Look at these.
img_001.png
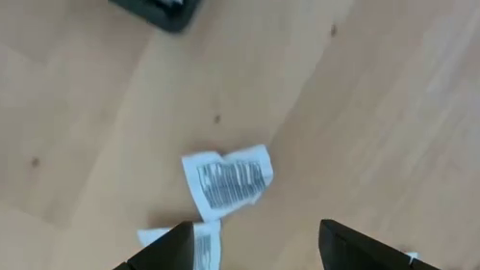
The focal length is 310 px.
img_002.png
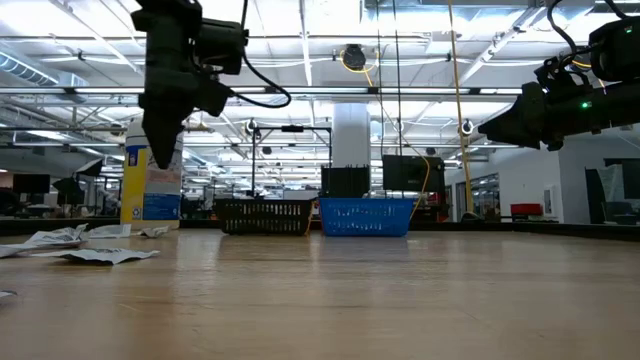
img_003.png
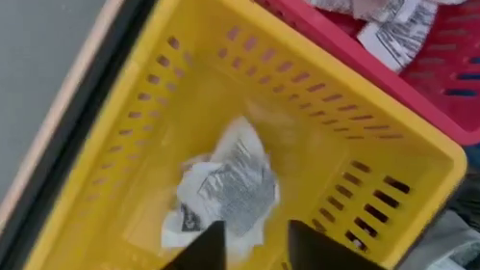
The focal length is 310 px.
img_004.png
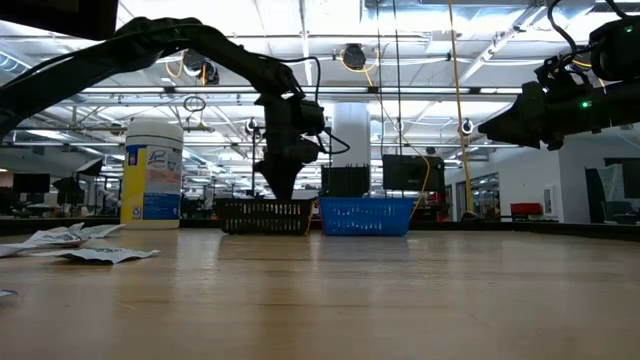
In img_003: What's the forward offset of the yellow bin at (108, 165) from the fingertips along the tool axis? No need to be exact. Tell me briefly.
1 cm or so.
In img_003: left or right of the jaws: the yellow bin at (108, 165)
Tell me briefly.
Left.
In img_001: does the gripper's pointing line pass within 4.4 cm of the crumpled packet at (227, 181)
yes
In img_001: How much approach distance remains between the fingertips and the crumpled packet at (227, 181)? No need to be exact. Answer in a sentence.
I'd say 9 cm.
